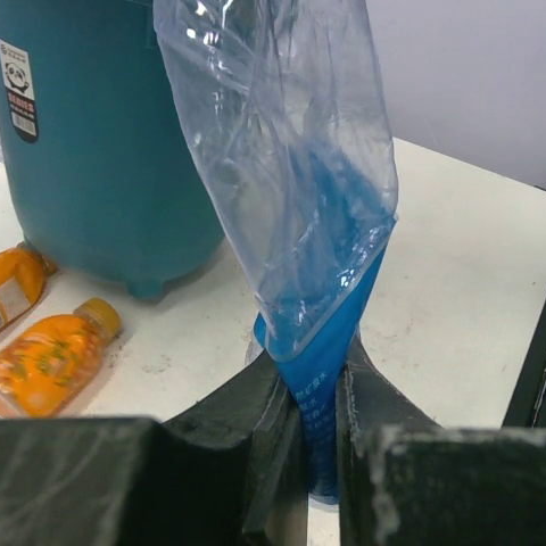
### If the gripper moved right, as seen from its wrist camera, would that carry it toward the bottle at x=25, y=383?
No

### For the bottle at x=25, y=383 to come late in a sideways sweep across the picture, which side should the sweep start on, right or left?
Right

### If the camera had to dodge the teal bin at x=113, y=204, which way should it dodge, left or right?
Right

